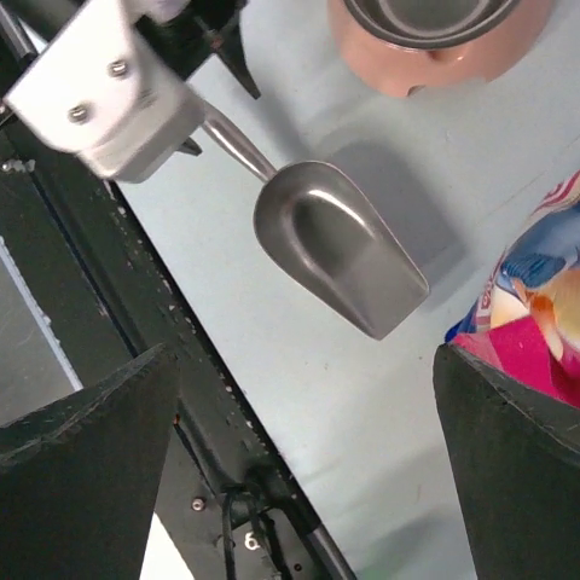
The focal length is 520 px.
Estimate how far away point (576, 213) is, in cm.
24.8
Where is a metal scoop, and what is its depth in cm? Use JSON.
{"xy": [325, 236], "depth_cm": 39.6}
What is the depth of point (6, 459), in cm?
7.2
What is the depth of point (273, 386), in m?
0.421
